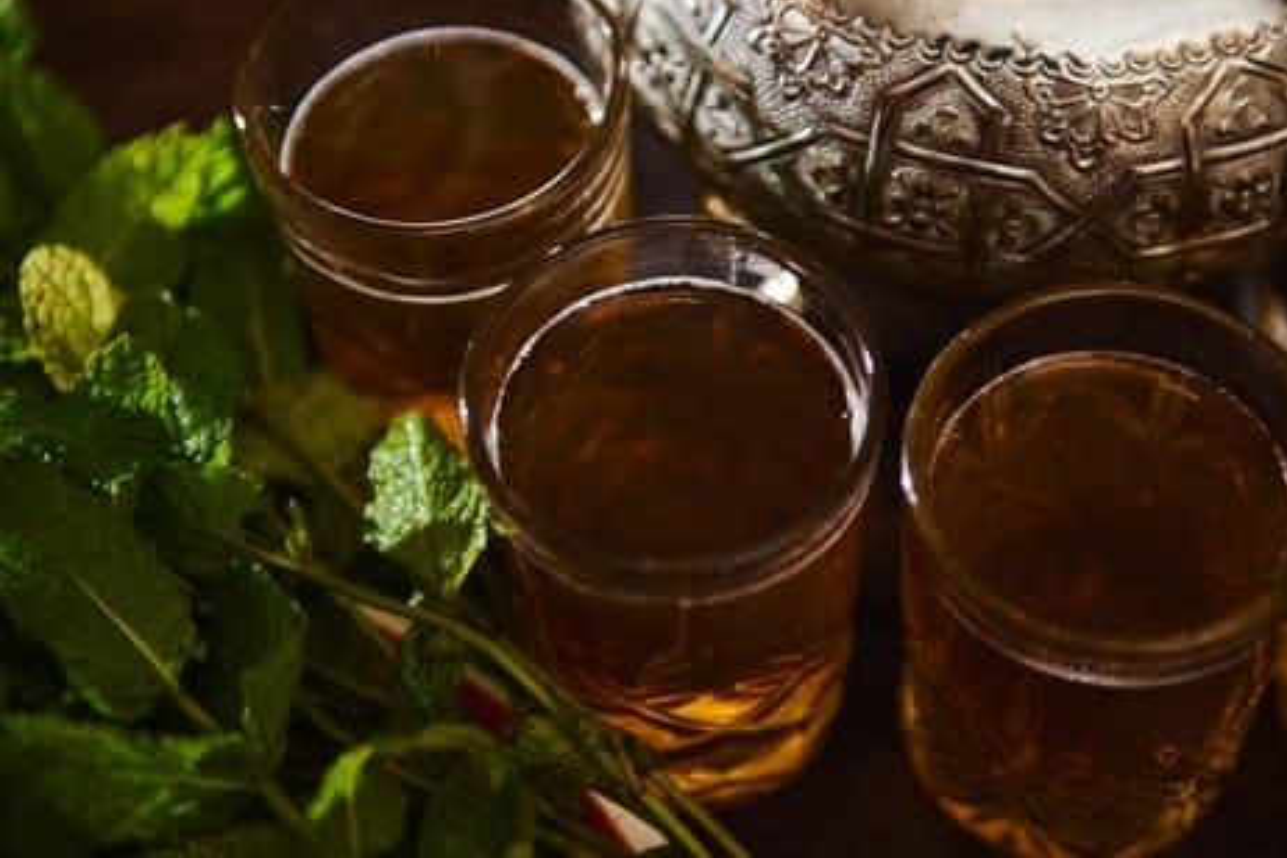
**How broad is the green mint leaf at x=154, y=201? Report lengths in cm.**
2 centimeters

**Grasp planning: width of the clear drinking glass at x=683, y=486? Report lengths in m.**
0.06 meters

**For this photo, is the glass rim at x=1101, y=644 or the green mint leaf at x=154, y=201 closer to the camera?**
the glass rim

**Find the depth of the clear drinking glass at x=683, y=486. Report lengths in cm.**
49 centimeters

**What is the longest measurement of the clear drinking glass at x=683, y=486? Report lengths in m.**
0.08 meters

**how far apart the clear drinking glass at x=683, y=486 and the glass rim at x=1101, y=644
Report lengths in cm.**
7 centimeters

